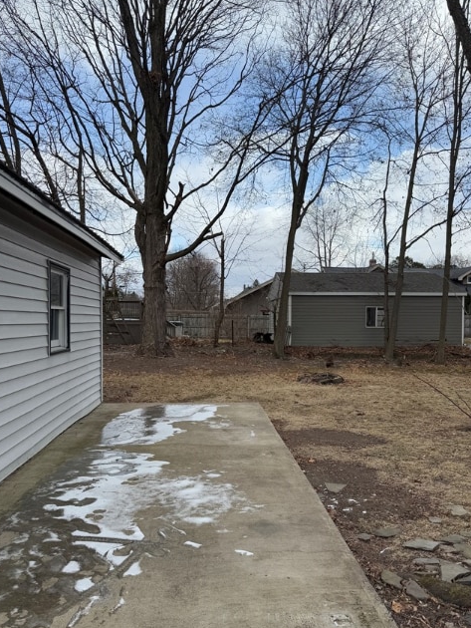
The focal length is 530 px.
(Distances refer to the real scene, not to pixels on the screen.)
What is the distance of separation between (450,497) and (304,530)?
1730 mm

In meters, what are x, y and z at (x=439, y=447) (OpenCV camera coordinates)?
(2.56, 1.67, 6.51)

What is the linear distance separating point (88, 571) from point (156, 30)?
54.5 ft

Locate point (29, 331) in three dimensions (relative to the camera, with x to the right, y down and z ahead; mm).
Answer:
(-2103, 182, 5391)

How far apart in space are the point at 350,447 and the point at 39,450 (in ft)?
12.1

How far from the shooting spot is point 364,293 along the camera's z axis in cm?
2502

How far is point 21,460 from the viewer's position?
16.8 ft

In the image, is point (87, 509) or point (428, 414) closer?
point (87, 509)

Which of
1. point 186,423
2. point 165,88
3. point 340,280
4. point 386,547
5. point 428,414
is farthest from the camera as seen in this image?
point 340,280

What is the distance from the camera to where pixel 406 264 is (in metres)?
47.3

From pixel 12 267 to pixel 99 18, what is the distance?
46.1 feet

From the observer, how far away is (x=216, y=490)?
4300 millimetres

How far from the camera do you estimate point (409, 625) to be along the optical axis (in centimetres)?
246

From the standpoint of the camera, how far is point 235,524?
142 inches

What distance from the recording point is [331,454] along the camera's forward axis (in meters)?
6.13

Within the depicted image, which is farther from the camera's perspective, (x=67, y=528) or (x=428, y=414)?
(x=428, y=414)

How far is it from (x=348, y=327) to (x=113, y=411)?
18.1m

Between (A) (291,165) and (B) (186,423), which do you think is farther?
(A) (291,165)

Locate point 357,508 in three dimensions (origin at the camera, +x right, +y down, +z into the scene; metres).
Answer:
(1.01, 1.61, 4.26)

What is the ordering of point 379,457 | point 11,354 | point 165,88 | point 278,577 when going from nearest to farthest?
point 278,577, point 11,354, point 379,457, point 165,88

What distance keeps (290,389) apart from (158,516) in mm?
8936

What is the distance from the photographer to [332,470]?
5439mm

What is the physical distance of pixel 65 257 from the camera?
679 centimetres
